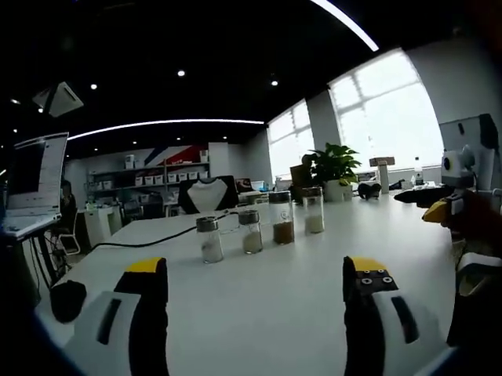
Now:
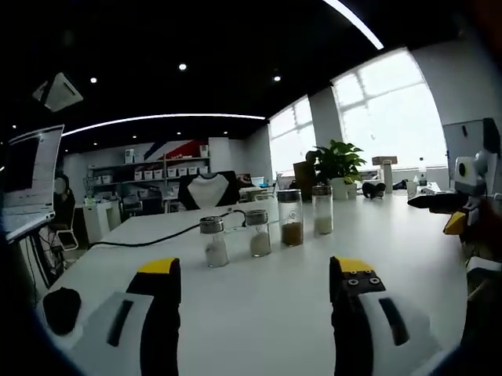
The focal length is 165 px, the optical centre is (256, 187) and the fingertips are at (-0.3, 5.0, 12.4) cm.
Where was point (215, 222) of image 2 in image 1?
[210, 221]
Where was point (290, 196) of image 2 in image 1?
[281, 197]
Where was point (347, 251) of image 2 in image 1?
[341, 249]
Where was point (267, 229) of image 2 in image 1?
[259, 228]
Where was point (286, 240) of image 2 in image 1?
[278, 238]
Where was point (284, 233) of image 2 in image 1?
[275, 232]
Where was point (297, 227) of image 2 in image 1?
[288, 226]
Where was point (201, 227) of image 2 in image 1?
[197, 227]
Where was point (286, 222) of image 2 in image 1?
[278, 221]
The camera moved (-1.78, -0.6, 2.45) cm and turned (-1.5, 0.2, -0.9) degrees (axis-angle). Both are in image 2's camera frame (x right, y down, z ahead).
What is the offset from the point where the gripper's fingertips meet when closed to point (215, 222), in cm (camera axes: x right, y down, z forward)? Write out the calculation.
Match in image 1: (210, 221)
Lens distortion: small
Without the rotation = (210, 221) rotated by (1.5, -0.2, 0.9) degrees = (209, 216)
Shift in x = 209 − 215 = -6 px, too small to triangulate
Depth ≈ 27.2 cm
Right of the camera ≈ -7.0 cm
Down from the camera ≈ 6.0 cm
From the fingertips = (right, down, depth) − fingertips = (-7.0, 6.0, 27.2) − (-0.3, 5.0, 12.4) = (-6.7, 1.0, 14.8) cm
Is that point where the fingertips would close? no
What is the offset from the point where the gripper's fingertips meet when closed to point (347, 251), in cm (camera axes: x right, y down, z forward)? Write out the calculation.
Match in image 1: (341, 249)
Lens distortion: too large to triangulate
Depth ≈ 27.0 cm
Right of the camera ≈ 17.8 cm
Down from the camera ≈ 12.4 cm
From the fingertips = (right, down, depth) − fingertips = (17.8, 12.4, 27.0) − (-0.3, 5.0, 12.4) = (18.1, 7.4, 14.6) cm
Is that point where the fingertips would close? no
